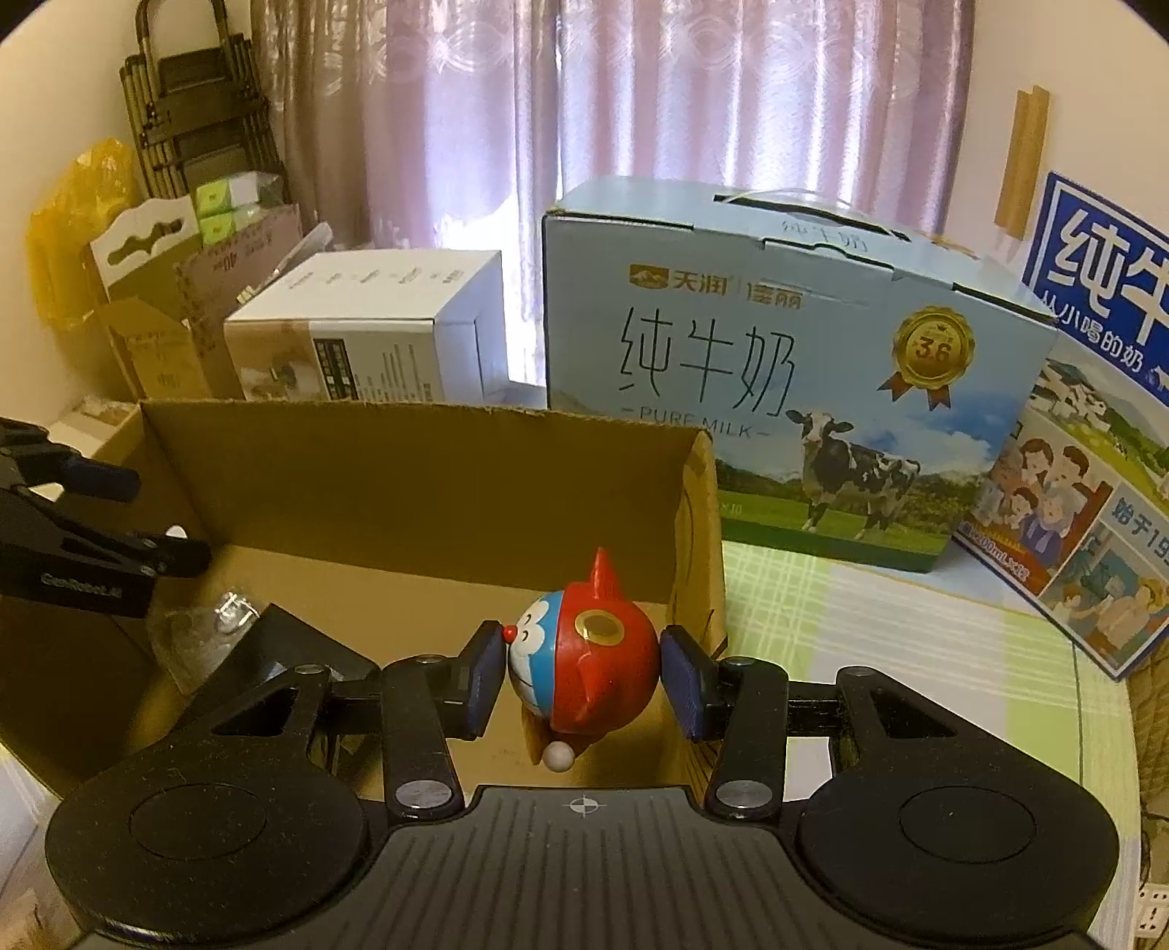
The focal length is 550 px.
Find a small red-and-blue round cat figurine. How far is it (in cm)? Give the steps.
Location: (582, 651)
Endpoints: (523, 704), (643, 613)
Span in pixels = √((643 - 523)² + (704 - 613)²) = 151 px
True span ≈ 3.7 cm
Depth = focal length × true span / span in pixels = 550 × 3.7 / 151 = 13.5 cm
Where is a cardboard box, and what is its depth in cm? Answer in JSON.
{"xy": [858, 367], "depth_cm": 24.3}
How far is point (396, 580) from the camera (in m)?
0.32
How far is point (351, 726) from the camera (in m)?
0.09
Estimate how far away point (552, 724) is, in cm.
12.7
